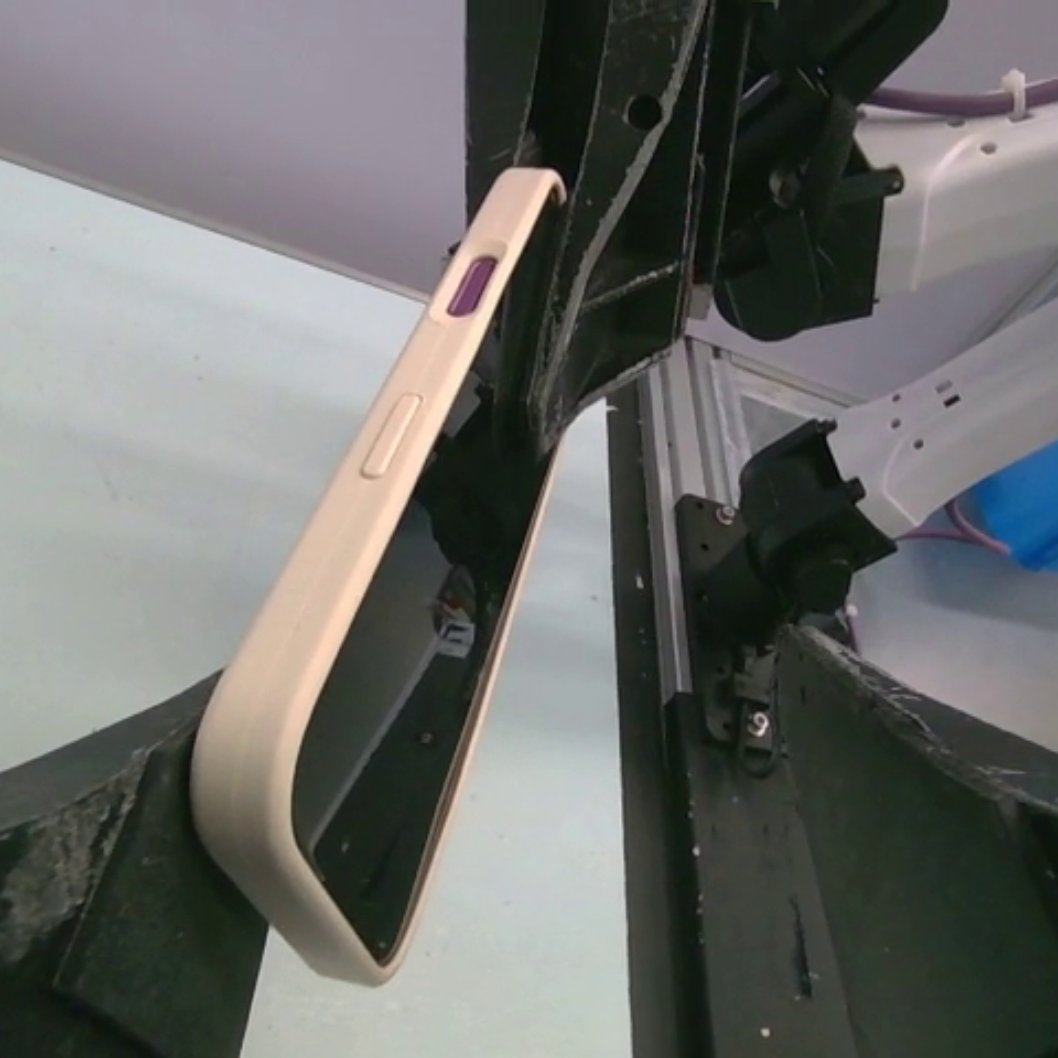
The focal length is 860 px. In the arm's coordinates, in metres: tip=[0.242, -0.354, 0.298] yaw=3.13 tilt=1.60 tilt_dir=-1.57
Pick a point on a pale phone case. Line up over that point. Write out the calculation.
Pale phone case: pixel (267, 693)
Where the gripper would land: (298, 1010)
Offset right in the image ≈ -0.044 m
Offset up in the image ≈ -0.037 m (measured in the arm's xy plane; from this camera angle, the point appears above the landing spot)
Image right, in the arm's axes = (cos(yaw), sin(yaw)) = (cos(3.13), sin(3.13)) = (-1.000, 0.012)
Image up, in the arm's axes = (-sin(yaw), cos(yaw)) = (-0.012, -1.000)
Move = offset right × image right + offset up × image up = -0.044 × (-1.000, 0.012) + (-0.037) × (-0.012, -1.000) = (0.044, 0.036) m
New position = tip + move = (0.242, -0.354) + (0.044, 0.036) = (0.286, -0.318) m
Length of the move = √(0.044² + 0.036²) = 0.057 m
Lined up already (within 0.02 m)? 0.057 ≥ 0.02, so no
